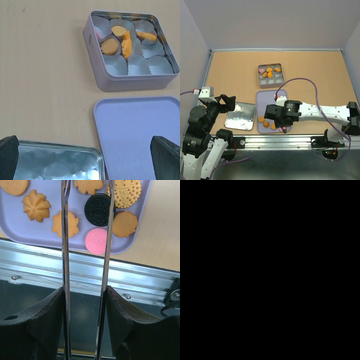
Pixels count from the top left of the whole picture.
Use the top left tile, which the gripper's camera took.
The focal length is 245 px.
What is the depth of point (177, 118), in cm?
54.1
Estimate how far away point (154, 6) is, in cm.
70.4
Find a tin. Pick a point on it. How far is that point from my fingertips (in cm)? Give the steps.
Where the fingertips would meet: pixel (84, 140), depth: about 14.9 cm
Tin: pixel (136, 83), depth: about 51.7 cm
Forward = object depth - fingertip depth = 51.7 - 14.9 = 36.8 cm
Right of the fingertips: about 9.5 cm
Down from the fingertips: about -7.9 cm
Distance = sqrt(forward^2 + right^2 + down^2) = sqrt(36.8^2 + 9.5^2 + (-7.9)^2) = 38.8 cm
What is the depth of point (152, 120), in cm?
52.0
